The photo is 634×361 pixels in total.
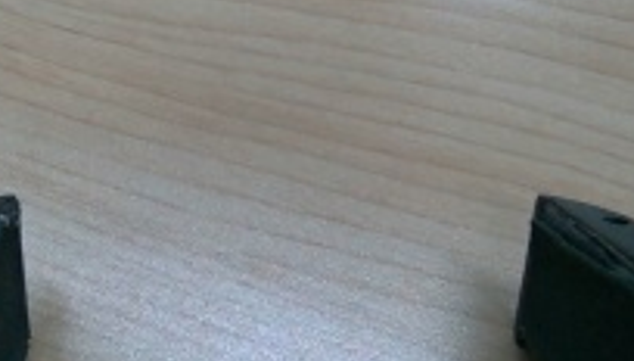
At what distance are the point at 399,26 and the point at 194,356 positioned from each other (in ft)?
0.255

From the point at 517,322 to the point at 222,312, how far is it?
4.4cm

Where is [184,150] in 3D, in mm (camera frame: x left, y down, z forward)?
(24, -5, 119)

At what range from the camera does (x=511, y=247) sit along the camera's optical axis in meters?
0.118

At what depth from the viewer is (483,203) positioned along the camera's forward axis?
12.2 cm

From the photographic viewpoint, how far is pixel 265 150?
4.78 inches

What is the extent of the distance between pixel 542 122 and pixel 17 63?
0.100 metres

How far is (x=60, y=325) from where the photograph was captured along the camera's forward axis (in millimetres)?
101

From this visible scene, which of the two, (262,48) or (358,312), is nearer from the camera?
(358,312)

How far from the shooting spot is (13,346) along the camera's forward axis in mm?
78

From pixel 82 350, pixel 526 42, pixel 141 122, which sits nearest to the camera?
pixel 82 350

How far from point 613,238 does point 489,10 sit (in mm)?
74

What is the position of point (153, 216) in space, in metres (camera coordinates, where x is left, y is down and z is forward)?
(0.028, 0.006, 0.112)

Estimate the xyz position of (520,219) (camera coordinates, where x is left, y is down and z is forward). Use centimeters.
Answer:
(-3.4, 0.7, 12.1)

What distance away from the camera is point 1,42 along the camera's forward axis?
12.7cm

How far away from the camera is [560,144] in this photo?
5.12 inches

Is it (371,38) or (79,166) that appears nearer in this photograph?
(79,166)

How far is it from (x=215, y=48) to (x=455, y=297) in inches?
2.53

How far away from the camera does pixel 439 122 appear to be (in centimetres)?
12.9

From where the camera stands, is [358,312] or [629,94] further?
[629,94]

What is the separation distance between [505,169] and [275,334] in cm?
5.1

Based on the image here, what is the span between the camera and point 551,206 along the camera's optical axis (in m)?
0.092

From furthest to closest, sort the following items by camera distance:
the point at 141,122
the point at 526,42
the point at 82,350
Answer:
1. the point at 526,42
2. the point at 141,122
3. the point at 82,350
